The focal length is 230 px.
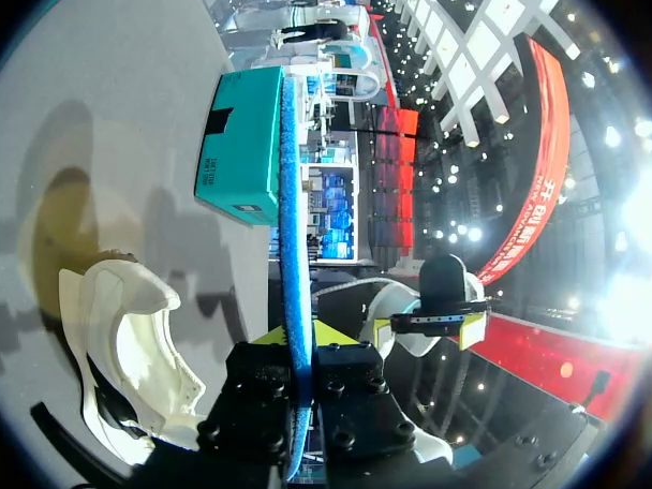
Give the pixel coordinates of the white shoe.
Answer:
(130, 346)

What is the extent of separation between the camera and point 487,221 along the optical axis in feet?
13.476

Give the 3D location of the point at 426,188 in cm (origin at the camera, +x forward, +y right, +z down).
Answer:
(597.5, 291.0, -160.5)

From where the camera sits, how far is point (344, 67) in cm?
467.9

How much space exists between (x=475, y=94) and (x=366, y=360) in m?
5.893

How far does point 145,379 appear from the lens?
0.498ft

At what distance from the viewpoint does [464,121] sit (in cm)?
407.9

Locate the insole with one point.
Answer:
(290, 240)

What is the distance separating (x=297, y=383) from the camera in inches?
2.93

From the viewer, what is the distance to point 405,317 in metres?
0.279

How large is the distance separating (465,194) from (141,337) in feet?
19.838

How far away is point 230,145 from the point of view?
1.157ft

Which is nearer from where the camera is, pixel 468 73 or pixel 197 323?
pixel 197 323

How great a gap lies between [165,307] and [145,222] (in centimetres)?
17.6

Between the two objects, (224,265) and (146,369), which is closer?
(146,369)

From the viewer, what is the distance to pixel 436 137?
555.0cm

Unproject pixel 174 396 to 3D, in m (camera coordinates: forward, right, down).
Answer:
(0.154, -0.152, 0.158)

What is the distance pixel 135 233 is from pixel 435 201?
6696mm
